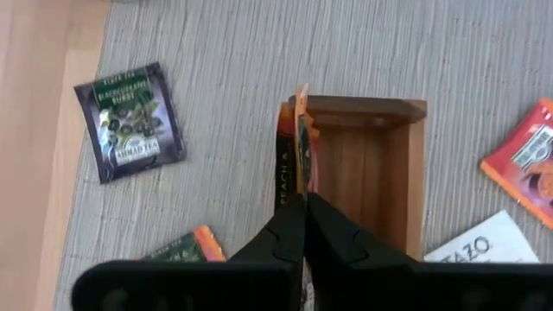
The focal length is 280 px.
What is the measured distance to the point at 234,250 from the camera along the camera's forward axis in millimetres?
197

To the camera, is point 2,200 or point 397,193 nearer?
point 397,193

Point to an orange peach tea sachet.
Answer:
(298, 142)

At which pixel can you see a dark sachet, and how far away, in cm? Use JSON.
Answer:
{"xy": [130, 122], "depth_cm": 20.4}

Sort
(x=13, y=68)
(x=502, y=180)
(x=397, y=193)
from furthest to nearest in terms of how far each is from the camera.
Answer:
(x=13, y=68) > (x=502, y=180) > (x=397, y=193)

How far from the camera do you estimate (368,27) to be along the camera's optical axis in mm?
207

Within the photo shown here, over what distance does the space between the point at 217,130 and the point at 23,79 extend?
16.2cm

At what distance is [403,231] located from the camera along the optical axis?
5.87 inches

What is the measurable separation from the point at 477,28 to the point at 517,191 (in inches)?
4.70

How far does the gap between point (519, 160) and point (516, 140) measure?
0.045 ft

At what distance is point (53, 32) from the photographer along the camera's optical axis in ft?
0.723

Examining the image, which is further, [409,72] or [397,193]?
[409,72]

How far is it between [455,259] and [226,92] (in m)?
0.197

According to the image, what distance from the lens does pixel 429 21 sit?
0.672 ft

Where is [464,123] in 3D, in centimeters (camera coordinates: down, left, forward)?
(-2.4, -13.2, 19.7)

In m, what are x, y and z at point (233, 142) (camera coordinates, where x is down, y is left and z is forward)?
(-0.011, 0.033, 0.204)

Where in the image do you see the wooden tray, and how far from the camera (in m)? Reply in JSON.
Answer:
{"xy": [371, 164], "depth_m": 0.194}

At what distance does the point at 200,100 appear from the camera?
0.209 meters

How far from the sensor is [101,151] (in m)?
0.204

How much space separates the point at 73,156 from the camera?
21.0cm
